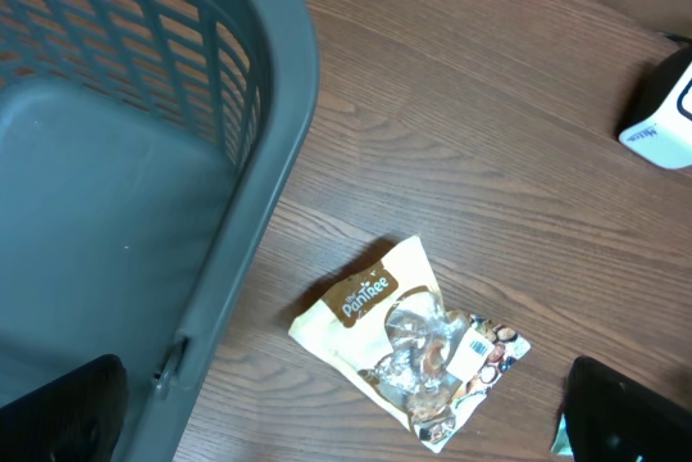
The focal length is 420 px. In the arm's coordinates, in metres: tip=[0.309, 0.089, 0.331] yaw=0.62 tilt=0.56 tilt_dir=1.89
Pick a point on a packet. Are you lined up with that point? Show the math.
Packet: at (422, 354)
Where the gripper would land: (278, 289)
Gap right in the image ≈ 0.142 m
Gap up in the image ≈ -0.063 m
Image right, in the arm's axes = (cos(yaw), sin(yaw)) = (cos(0.62), sin(0.62)) = (0.814, 0.581)
Image up, in the arm's axes = (-sin(yaw), cos(yaw)) = (-0.581, 0.814)
Move = gap right × image right + gap up × image up = 0.142 × (0.814, 0.581) + (-0.063) × (-0.581, 0.814) = (0.152, 0.031) m
Target = tip + move = (0.309, 0.089) + (0.152, 0.031) = (0.461, 0.120) m
Distance to move = √(0.152² + 0.031²) = 0.155 m
Lined up (within 0.02 m)? 0.155 ≥ 0.02, so no
